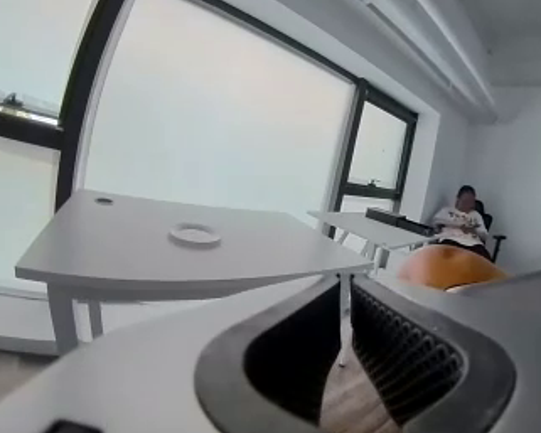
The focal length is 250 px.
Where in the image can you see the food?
(444, 267)

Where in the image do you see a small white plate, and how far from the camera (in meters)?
(194, 235), 0.765 meters

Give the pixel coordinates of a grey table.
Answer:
(112, 260)

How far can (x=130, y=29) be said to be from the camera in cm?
101.1

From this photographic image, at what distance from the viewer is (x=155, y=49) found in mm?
1099

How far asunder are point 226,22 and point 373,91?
1.206 metres

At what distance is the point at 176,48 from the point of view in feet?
3.724

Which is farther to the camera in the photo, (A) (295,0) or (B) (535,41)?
(B) (535,41)

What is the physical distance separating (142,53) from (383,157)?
194.1cm

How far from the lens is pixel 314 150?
1.720 m

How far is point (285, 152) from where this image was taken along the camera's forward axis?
1.622 meters

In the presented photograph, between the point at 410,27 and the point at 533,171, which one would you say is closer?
the point at 410,27

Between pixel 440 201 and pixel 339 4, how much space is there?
2135 millimetres

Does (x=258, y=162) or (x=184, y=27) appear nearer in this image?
(x=184, y=27)

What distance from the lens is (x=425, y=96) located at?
1.672 m

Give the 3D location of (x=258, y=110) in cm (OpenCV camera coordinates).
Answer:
(-9.1, -61.8, 144.6)

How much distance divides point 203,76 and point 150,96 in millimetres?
287

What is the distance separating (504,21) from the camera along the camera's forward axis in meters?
1.459

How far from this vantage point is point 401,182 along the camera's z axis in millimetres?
2218

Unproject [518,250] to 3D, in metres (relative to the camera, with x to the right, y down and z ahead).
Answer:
(2.519, 0.537, 1.933)
